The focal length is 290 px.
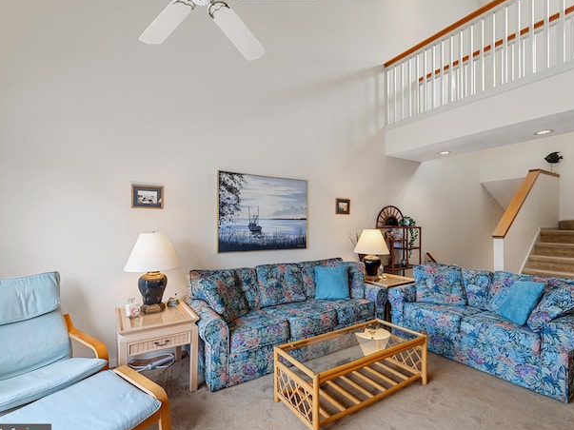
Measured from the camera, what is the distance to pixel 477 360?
102 inches

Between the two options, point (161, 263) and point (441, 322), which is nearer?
point (161, 263)

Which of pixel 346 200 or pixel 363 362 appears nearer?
pixel 363 362

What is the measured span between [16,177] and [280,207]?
8.10 ft

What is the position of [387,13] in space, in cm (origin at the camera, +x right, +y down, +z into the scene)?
(160, -321, 478)

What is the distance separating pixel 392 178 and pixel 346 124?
4.04 ft

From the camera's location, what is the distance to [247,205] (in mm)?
3406

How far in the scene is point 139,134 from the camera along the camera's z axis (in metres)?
2.82

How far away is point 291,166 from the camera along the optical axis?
376 centimetres

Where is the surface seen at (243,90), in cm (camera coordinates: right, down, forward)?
(-51, -143, 340)

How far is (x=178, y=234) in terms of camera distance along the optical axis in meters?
3.00

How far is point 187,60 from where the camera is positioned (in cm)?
307

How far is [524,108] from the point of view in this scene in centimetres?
314

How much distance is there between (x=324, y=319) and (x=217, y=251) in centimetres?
134

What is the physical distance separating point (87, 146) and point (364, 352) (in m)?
2.89

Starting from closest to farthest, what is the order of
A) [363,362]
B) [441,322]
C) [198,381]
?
[363,362]
[198,381]
[441,322]

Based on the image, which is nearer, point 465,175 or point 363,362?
point 363,362

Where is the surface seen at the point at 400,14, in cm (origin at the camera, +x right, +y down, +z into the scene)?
(186, -330, 494)

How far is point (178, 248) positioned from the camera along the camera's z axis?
301cm

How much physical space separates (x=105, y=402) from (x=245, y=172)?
2.44 metres

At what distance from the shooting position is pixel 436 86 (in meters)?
4.81

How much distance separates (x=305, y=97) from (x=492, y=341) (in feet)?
10.9

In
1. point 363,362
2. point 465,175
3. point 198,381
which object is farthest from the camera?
point 465,175
